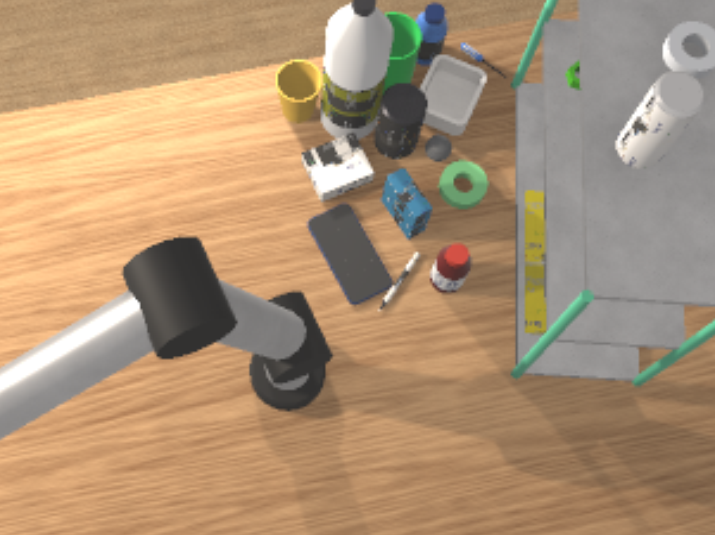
depth of the phone at pixel 350,253: 5.0 feet
distance camera to the can at pixel 400,120: 4.9 feet
the point at 257,43 depth estimate: 8.8 feet
farther of the point at 611,93 and the point at 229,91: The point at 229,91
